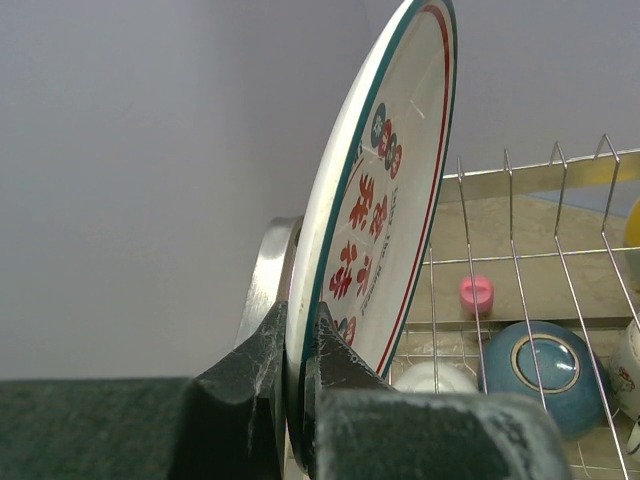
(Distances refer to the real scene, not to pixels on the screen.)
Between the spot at (x=441, y=149) and the spot at (x=445, y=223), what's the distance? Roughly is fine.
Answer: 521mm
Distance from camera to the spot at (x=412, y=289): does it exceed 110mm? Answer yes or no.
Answer: yes
Quick one: depth of the spot at (x=148, y=296)? Roughly is fine.
Answer: 489mm
the depth at the spot at (x=493, y=82)? Roughly is fine.
Answer: 593mm
